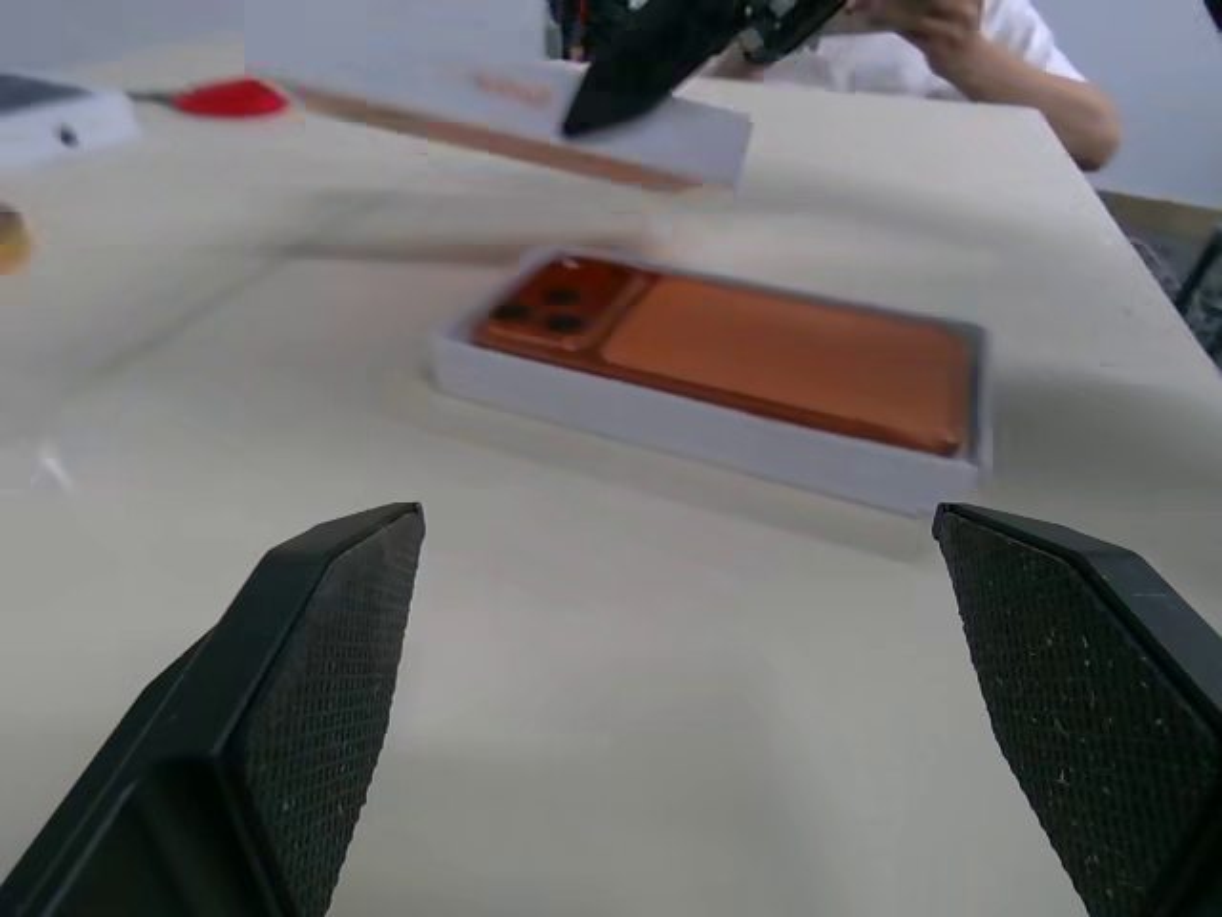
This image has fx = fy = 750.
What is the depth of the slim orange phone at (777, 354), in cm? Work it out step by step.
True span ≈ 15.7 cm
Edges: (505, 297), (970, 395)
Span in pixels = √((970 − 505)² + (395 − 297)²) = 475 px
Depth = focal length × true span ÷ span in pixels = 750 × 15.7 ÷ 475 = 24.8 cm
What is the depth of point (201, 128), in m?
0.49
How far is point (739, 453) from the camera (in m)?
0.23
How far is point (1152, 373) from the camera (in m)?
0.28
